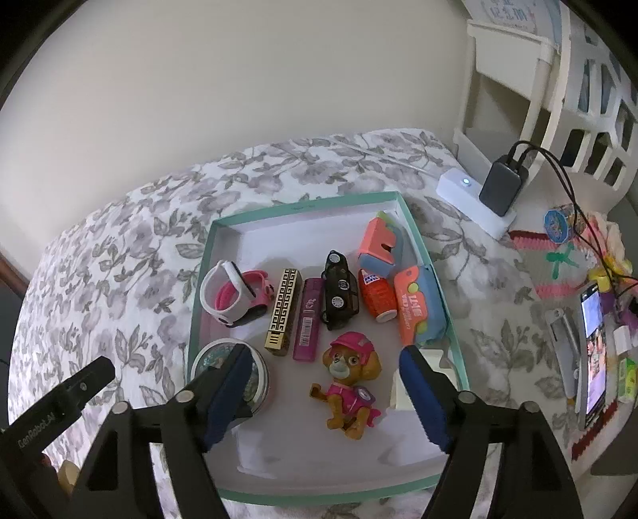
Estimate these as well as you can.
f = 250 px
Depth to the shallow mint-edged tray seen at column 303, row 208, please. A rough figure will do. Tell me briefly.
About 280 mm from the camera.

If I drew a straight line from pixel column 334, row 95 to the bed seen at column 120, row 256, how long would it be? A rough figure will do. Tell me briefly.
Somewhere around 483 mm.

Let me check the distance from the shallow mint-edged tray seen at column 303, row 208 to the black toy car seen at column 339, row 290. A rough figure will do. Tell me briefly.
Roughly 125 mm in a straight line.

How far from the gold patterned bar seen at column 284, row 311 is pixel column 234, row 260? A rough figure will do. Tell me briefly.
Just about 107 mm.

